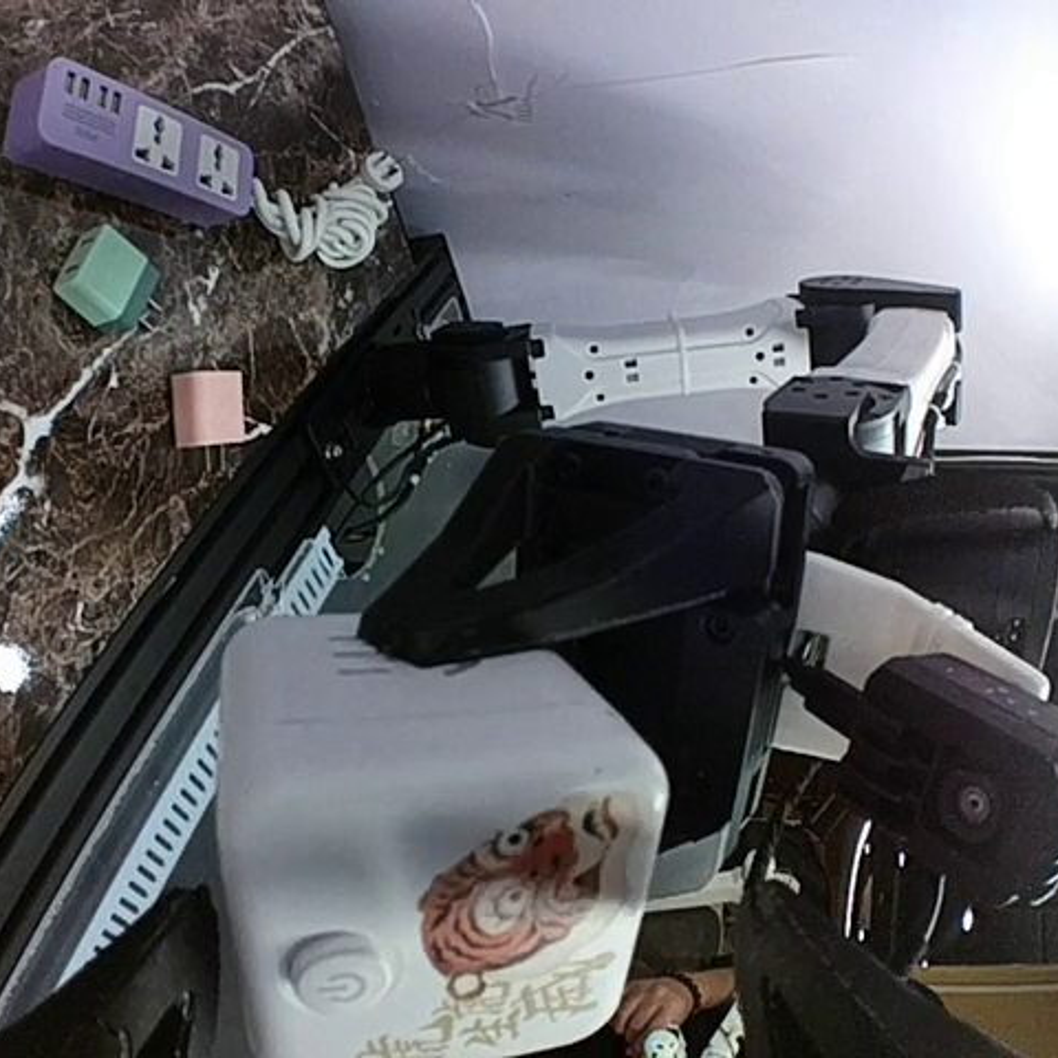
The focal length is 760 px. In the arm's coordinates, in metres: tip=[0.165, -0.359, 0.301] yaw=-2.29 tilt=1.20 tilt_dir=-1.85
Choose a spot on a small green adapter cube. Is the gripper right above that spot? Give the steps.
Small green adapter cube: pixel (104, 281)
Going straight down, the gripper lands at: (484, 932)
Error right in the picture ≈ 0.146 m (measured in the arm's xy plane; from this camera angle, the point appears left of the landing spot)
Error up in the picture ≈ 0.178 m
Picture right, in the arm's axes = (cos(yaw), sin(yaw)) = (cos(-2.29), sin(-2.29)) = (-0.659, -0.752)
Picture up, in the arm's axes = (-sin(yaw), cos(yaw)) = (0.752, -0.659)
Move = error right × picture right + error up × picture up = 0.146 × (-0.659, -0.752) + 0.178 × (0.752, -0.659) = (0.038, -0.227) m
Target = tip + move = (0.165, -0.359) + (0.038, -0.227) = (0.203, -0.586) m
Distance to move = √(0.038² + (-0.227)²) = 0.230 m
Lined up (within 0.02 m)? 0.230 ≥ 0.02, so no
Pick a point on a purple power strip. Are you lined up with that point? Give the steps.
Purple power strip: pixel (80, 126)
Going straight down, the gripper lands at: (484, 932)
Error right in the picture ≈ 0.114 m (measured in the arm's xy plane; from this camera angle, the point appears left of the landing spot)
Error up in the picture ≈ 0.250 m
Picture right, in the arm's axes = (cos(yaw), sin(yaw)) = (cos(-2.29), sin(-2.29)) = (-0.659, -0.752)
Picture up, in the arm's axes = (-sin(yaw), cos(yaw)) = (0.752, -0.659)
Move = error right × picture right + error up × picture up = 0.114 × (-0.659, -0.752) + 0.250 × (0.752, -0.659) = (0.113, -0.250) m
Target = tip + move = (0.165, -0.359) + (0.113, -0.250) = (0.278, -0.609) m
Distance to move = √(0.113² + (-0.250)²) = 0.274 m
Lined up (within 0.02 m)? 0.274 ≥ 0.02, so no
